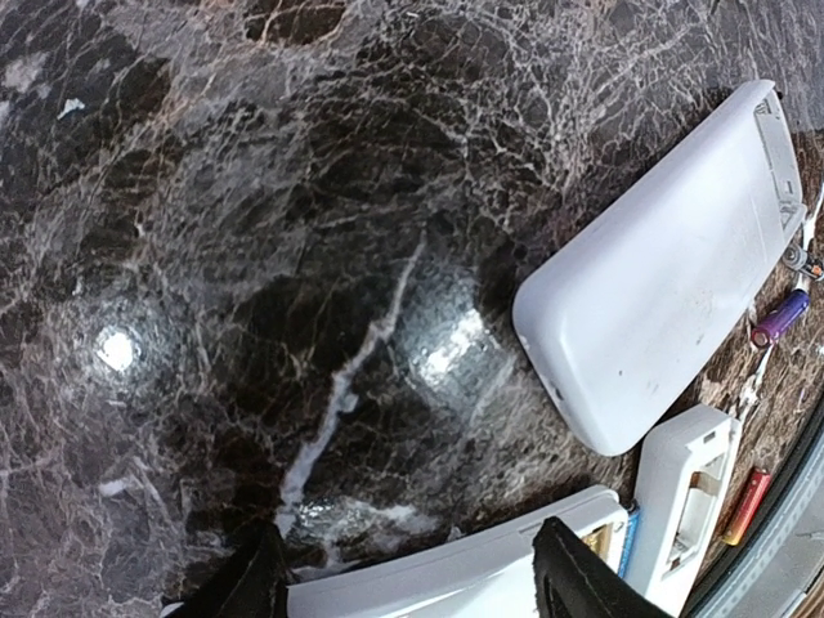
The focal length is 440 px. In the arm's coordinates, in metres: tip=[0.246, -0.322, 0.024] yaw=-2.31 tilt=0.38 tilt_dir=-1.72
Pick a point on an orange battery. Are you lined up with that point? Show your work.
Orange battery: pixel (760, 477)
Where the gripper would land: (397, 517)
Offset right in the picture ~ 0.186 m
Offset up in the picture ~ -0.047 m (as if seen from straight overhead; perspective puts the point's pixel above the landing spot)
Picture right, in the arm's axes = (cos(yaw), sin(yaw)) = (cos(-2.31), sin(-2.31)) = (-0.674, -0.739)
Picture up, in the arm's axes = (-sin(yaw), cos(yaw)) = (0.739, -0.674)
Move = offset right * picture right + offset up * picture up = 0.186 * (-0.674, -0.739) + (-0.047) * (0.739, -0.674) = (-0.160, -0.106) m
Goal = tip + move = (0.246, -0.322) + (-0.160, -0.106) = (0.086, -0.428) m
Length of the move = sqrt((-0.160)**2 + (-0.106)**2) = 0.192 m
Lined up (within 0.02 m)? 0.192 >= 0.02, so no
